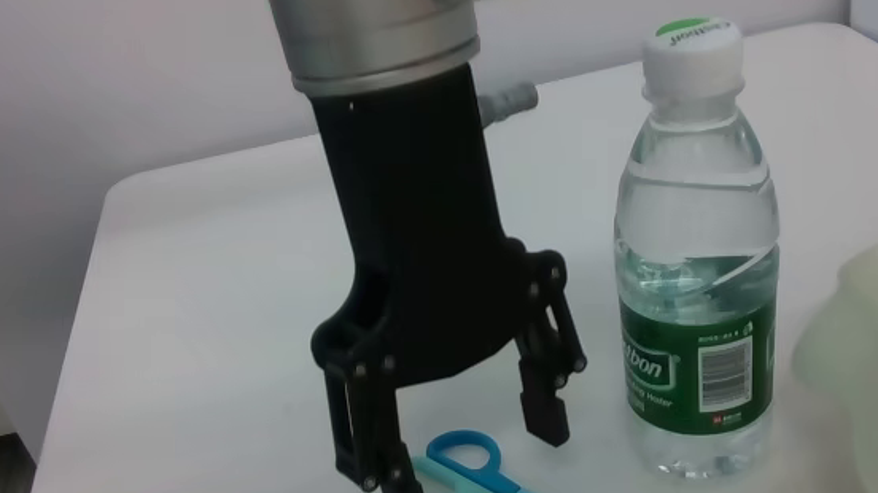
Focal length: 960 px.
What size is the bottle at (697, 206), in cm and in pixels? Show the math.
True size ≈ 17.9 cm
Edge pixels: (697, 19), (697, 477)
Size in pixels = 477 − 19 = 458 px
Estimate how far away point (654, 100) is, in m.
0.32
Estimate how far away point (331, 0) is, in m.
0.26
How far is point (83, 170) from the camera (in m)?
0.74
